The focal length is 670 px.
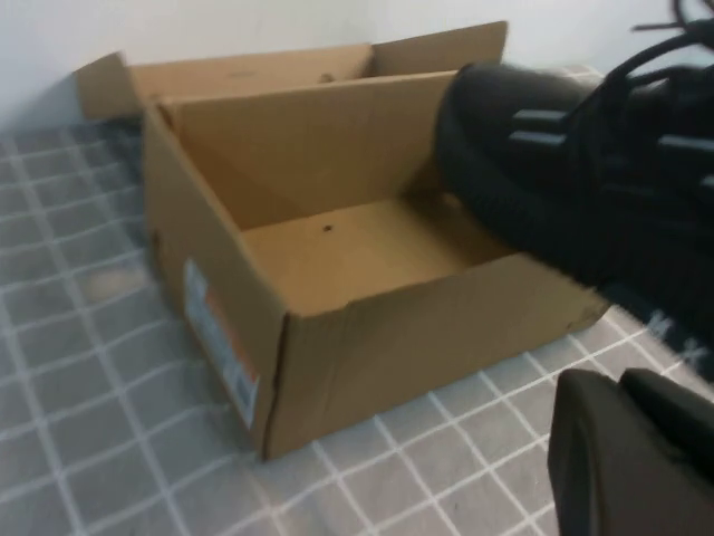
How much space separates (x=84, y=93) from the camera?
0.621 m

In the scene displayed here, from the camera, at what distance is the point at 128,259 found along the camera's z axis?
1.780 feet

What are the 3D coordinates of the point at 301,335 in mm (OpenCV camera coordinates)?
(-27, 27, 346)

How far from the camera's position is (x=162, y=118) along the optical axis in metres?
0.458

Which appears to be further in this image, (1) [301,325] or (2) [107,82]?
(2) [107,82]

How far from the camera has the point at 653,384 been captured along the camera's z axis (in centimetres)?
10.4

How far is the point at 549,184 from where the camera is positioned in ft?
0.885

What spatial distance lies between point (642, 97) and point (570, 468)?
0.575ft

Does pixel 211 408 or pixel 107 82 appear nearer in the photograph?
pixel 211 408

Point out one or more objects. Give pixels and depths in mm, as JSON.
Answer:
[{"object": "empty box", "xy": [368, 336], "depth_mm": 379}, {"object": "shoe", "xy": [580, 155], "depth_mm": 255}]

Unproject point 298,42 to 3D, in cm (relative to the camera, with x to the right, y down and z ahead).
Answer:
(-5.8, -25.2, 71.5)

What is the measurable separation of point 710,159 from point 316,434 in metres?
0.286

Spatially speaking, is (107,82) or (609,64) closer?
(107,82)

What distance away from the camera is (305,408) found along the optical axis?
396 millimetres

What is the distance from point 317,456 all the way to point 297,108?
0.254 m

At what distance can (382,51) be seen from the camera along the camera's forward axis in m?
0.750

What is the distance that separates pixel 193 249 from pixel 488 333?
20.5 centimetres

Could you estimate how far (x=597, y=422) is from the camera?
9.1 centimetres
